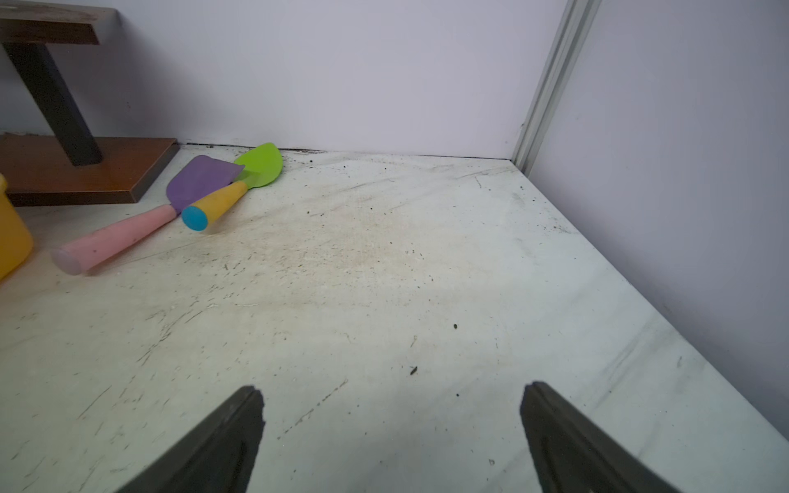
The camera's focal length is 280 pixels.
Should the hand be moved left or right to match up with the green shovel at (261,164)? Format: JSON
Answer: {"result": "left"}
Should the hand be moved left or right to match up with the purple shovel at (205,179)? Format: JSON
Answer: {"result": "left"}
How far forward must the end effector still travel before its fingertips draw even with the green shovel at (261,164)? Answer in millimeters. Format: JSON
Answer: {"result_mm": 361}
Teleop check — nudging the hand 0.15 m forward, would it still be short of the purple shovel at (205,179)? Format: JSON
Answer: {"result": true}
